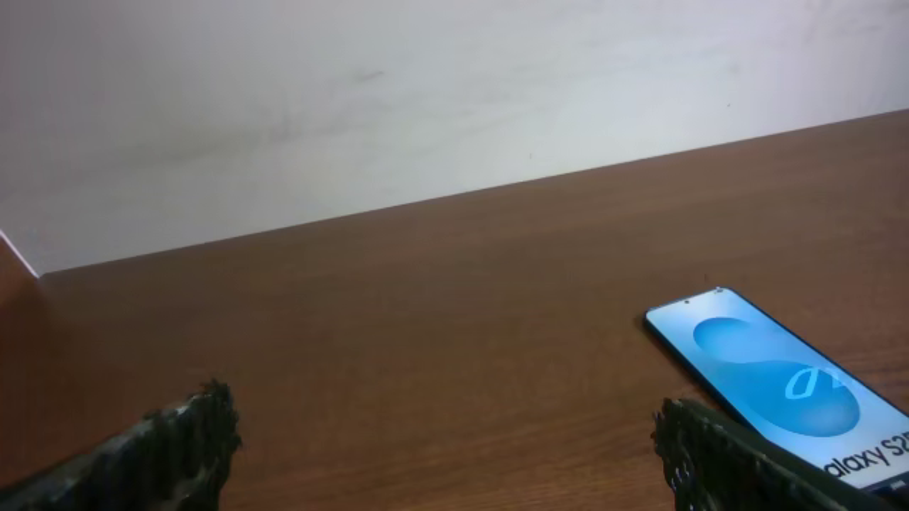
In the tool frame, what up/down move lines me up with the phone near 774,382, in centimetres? 12 down
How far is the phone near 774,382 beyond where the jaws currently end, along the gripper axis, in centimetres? 15
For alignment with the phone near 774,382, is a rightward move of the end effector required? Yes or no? yes
